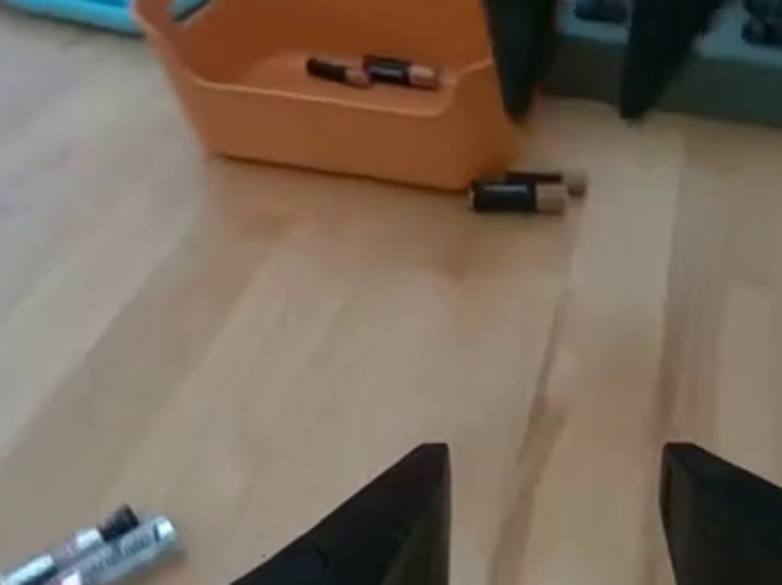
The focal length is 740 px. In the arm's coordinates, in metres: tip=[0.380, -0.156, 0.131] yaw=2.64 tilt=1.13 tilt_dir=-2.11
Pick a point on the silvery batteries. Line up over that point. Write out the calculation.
Silvery batteries: at (92, 563)
Where the gripper would land: below the picture
Gap right in the picture ≈ -0.128 m
Gap up in the picture ≈ 0.054 m
Picture right, in the arm's axes = (cos(yaw), sin(yaw)) = (cos(2.64), sin(2.64)) = (-0.877, 0.481)
Picture up, in the arm's axes = (-sin(yaw), cos(yaw)) = (-0.481, -0.877)
Move = gap right · picture right + gap up · picture up = -0.128 · (-0.877, 0.481) + 0.054 · (-0.481, -0.877) = (0.086, -0.109) m
Target = tip + move = (0.380, -0.156) + (0.086, -0.109) = (0.466, -0.265) m
Distance to move = √(0.086² + (-0.109)²) = 0.139 m
Lined up already (within 0.02 m)? 0.139 ≥ 0.02, so no
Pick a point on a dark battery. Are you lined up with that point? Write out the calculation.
Dark battery: at (527, 193)
Where the gripper would land: below the picture
Gap right in the picture ≈ 0.017 m
Gap up in the picture ≈ 0.257 m
Picture right, in the arm's axes = (cos(yaw), sin(yaw)) = (cos(2.64), sin(2.64)) = (-0.877, 0.481)
Picture up, in the arm's axes = (-sin(yaw), cos(yaw)) = (-0.481, -0.877)
Move = gap right · picture right + gap up · picture up = 0.017 · (-0.877, 0.481) + 0.257 · (-0.481, -0.877) = (-0.139, -0.217) m
Target = tip + move = (0.380, -0.156) + (-0.139, -0.217) = (0.241, -0.373) m
Distance to move = √((-0.139)² + (-0.217)²) = 0.258 m
Lined up (within 0.02 m)? 0.258 ≥ 0.02, so no
